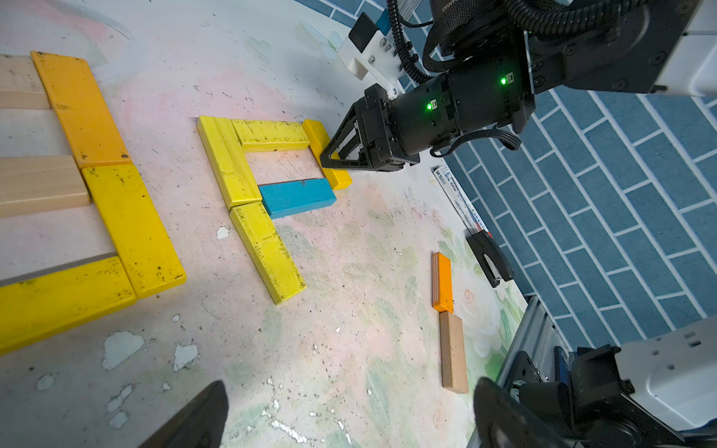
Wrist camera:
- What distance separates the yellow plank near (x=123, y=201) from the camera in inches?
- 6.9 inches.
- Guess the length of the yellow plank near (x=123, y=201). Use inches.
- 3.6 inches.
